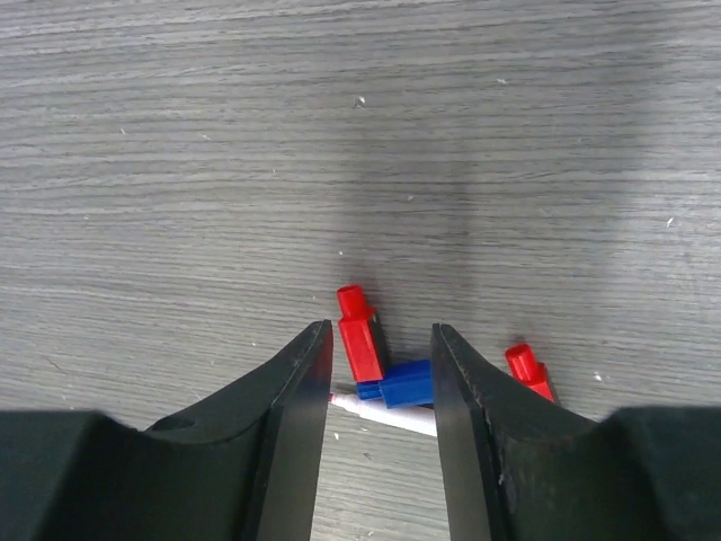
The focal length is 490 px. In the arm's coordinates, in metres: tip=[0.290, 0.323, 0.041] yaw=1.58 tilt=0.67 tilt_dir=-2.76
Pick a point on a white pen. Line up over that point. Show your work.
White pen: at (412, 417)
Spot straight below the gripper: (402, 307)
Error right in the picture ≈ 0.006 m
Error up in the picture ≈ -0.040 m
Picture right, in the arm's axes = (cos(yaw), sin(yaw)) = (cos(1.58), sin(1.58)) = (-0.009, 1.000)
Picture up, in the arm's axes = (-sin(yaw), cos(yaw)) = (-1.000, -0.009)
Move = error right × picture right + error up × picture up = 0.006 × (-0.009, 1.000) + (-0.040) × (-1.000, -0.009) = (0.040, 0.006) m
New position = tip + move = (0.290, 0.323) + (0.040, 0.006) = (0.330, 0.329) m
Length of the move = √(0.040² + 0.006²) = 0.040 m
Lined up before the move (within 0.02 m)? 0.040 ≥ 0.02, so no
